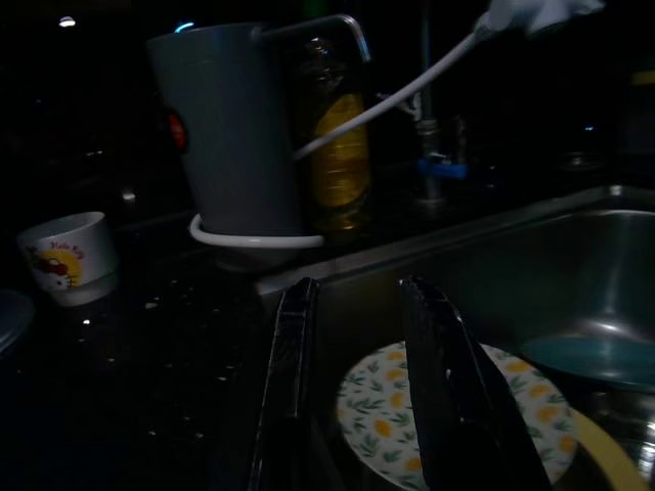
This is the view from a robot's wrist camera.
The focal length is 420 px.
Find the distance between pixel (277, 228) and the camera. about 17.9 in
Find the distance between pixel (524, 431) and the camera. about 2.6 in
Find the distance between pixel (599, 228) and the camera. about 21.5 in
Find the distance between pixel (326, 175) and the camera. about 20.6 in
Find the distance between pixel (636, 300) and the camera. about 21.2 in
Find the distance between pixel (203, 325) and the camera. about 14.8 in
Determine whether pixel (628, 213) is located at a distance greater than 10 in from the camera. yep
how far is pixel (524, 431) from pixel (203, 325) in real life about 13.6 in
